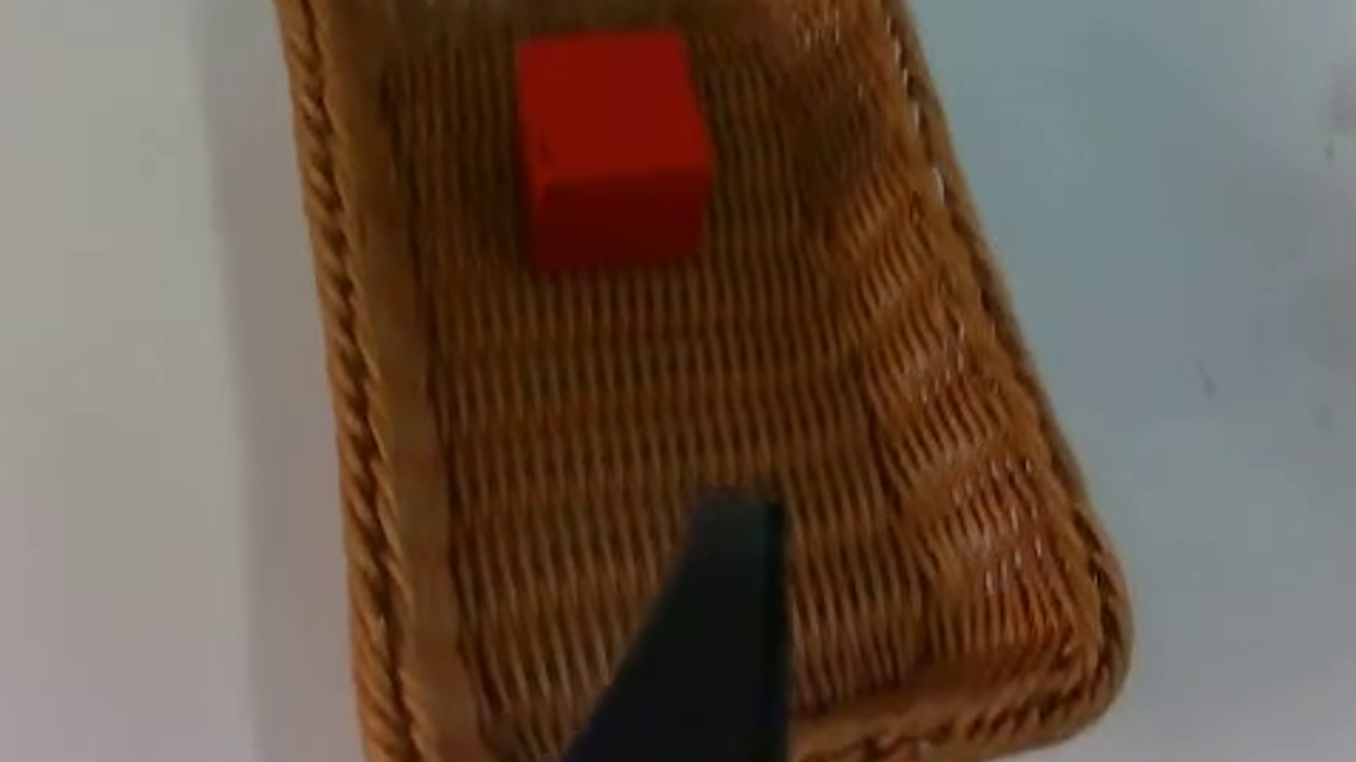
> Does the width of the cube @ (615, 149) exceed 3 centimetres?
yes
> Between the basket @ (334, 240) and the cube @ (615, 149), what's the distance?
8.2 centimetres
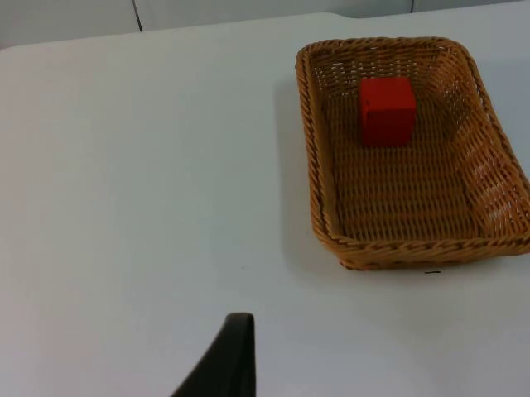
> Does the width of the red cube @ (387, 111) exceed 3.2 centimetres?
yes
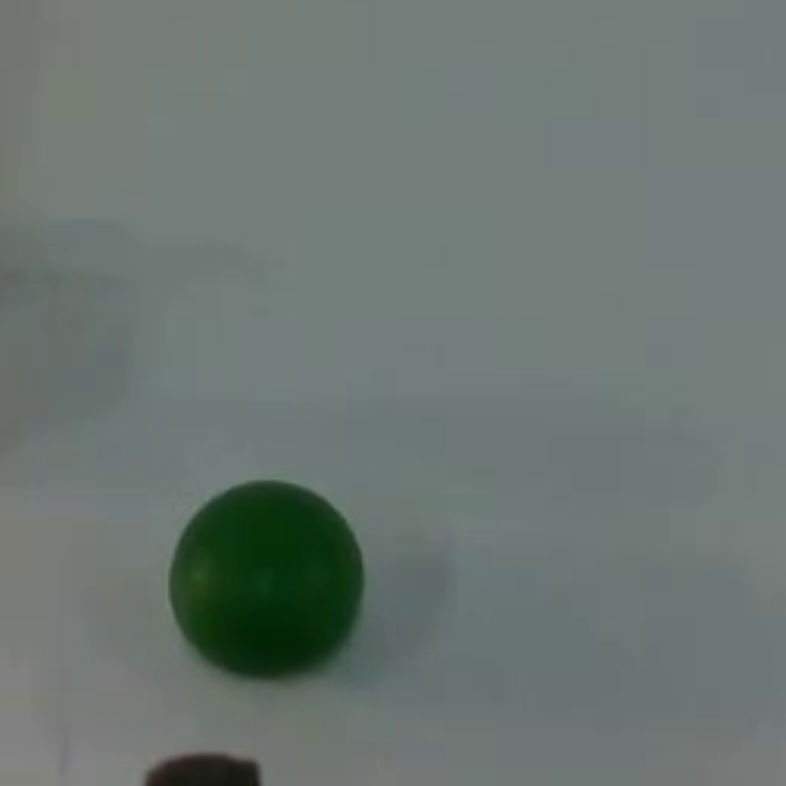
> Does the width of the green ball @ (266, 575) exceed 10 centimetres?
no
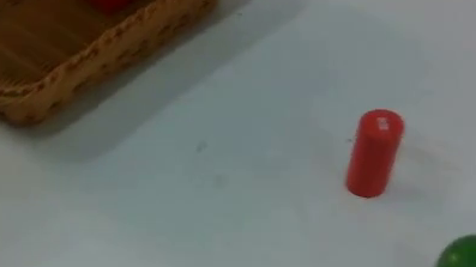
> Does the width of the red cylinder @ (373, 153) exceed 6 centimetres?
no
